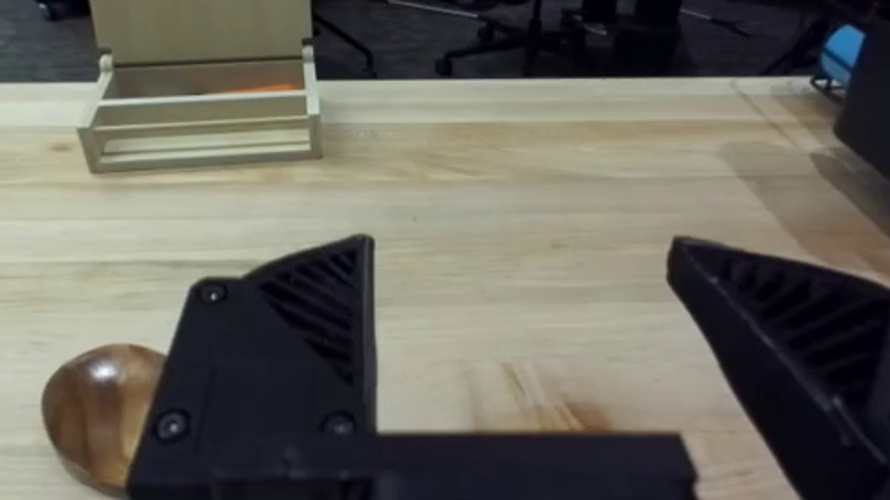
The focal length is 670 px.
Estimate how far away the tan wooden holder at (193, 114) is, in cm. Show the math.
True size: about 17.3 cm
Opposite edges: (107, 51), (308, 42)
Apparent size = sqrt((308 - 107)^2 + (51 - 42)^2) = 201 px
Distance = focal length * true size / apparent size = 670 * 17.3 / 201 = 57.7 cm
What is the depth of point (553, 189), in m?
0.509
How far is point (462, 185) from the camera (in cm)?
51.3
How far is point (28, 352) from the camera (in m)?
0.379
